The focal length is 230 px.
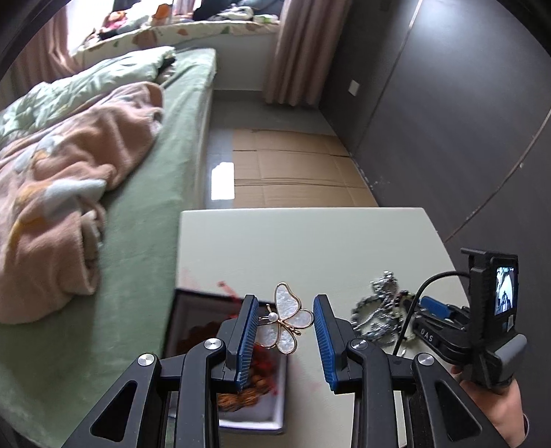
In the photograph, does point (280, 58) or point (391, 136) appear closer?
point (391, 136)

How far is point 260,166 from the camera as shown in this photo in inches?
42.19

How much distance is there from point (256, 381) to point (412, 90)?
1.077 metres

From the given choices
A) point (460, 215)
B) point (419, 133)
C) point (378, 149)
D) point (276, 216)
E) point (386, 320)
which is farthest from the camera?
point (378, 149)

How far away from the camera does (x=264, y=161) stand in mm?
1101

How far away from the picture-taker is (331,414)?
0.167 m

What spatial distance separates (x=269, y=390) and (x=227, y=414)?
50 mm

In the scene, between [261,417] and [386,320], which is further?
[386,320]

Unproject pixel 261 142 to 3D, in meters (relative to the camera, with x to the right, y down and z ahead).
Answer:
(-0.080, -0.452, 1.200)

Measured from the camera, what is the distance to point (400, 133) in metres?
0.828

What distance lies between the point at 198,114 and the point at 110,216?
413 mm

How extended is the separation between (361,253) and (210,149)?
1030mm

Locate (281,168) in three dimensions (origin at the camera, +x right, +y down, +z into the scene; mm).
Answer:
(28, -273, 1087)

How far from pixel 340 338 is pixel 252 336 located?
1.47 inches

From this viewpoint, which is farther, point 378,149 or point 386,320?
point 378,149

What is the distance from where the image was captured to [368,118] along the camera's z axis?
1.049 metres

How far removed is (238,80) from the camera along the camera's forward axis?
1390mm

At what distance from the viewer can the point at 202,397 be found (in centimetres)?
4.8

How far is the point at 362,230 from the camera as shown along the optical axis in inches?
12.82

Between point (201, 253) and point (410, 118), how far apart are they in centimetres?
95.4

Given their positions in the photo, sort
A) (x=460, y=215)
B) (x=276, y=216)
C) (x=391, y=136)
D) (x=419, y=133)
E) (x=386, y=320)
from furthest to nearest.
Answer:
(x=391, y=136) → (x=419, y=133) → (x=460, y=215) → (x=276, y=216) → (x=386, y=320)

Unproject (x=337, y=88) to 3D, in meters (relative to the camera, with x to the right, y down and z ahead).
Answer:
(0.413, -0.936, 1.309)

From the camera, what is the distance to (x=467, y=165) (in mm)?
524
